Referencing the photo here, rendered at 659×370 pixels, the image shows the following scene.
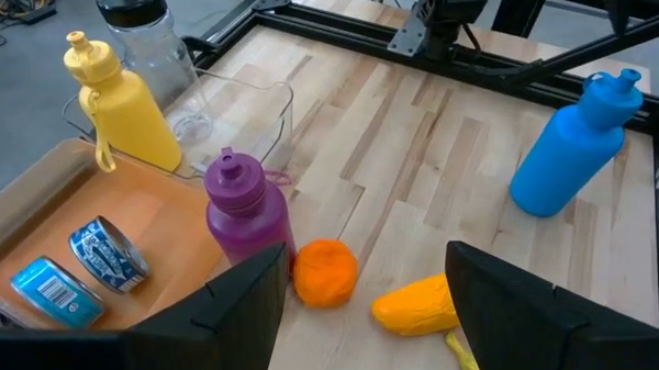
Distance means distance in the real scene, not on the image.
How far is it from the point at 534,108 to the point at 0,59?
2824 millimetres

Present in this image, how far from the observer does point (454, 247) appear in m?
0.102

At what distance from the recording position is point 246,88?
2.018ft

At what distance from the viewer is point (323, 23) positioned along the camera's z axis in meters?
0.714

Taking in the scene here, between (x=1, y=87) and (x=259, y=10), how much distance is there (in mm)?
2105

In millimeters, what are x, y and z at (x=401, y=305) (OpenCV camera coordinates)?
(73, 122, 354)

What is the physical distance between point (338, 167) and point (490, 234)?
220 mm

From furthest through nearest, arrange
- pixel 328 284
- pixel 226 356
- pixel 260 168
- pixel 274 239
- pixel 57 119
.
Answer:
pixel 57 119 > pixel 328 284 > pixel 274 239 > pixel 260 168 > pixel 226 356

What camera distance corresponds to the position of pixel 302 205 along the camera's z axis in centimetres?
47.5

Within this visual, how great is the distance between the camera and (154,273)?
42.2 cm

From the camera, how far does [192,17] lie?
2.360 m

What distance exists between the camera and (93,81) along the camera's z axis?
1.226ft

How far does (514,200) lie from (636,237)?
15.1cm

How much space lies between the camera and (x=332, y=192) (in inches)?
19.13

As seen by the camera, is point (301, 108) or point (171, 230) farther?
point (301, 108)

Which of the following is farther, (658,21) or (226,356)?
(658,21)

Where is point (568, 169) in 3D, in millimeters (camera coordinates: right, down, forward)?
(262, -17, 382)

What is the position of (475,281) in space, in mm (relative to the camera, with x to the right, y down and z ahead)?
(36, 24, 87)

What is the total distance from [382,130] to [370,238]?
189 mm

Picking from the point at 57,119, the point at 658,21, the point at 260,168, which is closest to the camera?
the point at 260,168

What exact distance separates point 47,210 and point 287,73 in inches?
16.16

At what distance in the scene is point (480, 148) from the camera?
0.527m

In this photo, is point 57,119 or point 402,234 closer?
point 402,234
